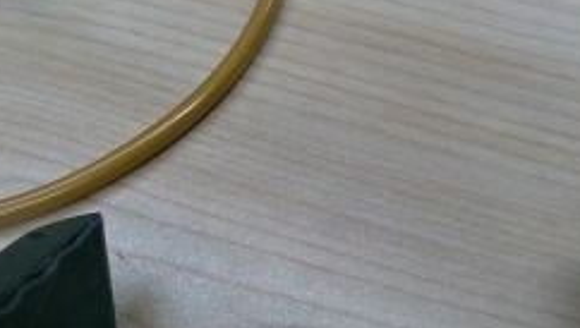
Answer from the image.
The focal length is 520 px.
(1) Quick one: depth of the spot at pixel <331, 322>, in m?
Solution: Maybe 0.110 m.
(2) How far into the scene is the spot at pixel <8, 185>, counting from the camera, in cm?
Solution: The depth is 13.2 cm.
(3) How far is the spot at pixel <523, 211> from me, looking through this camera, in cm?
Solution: I'd estimate 11.9 cm.
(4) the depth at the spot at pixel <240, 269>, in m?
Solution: It's about 0.117 m away.
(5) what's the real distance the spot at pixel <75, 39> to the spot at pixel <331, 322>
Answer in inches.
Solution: Roughly 4.2 in.
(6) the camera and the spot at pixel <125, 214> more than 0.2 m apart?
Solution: no
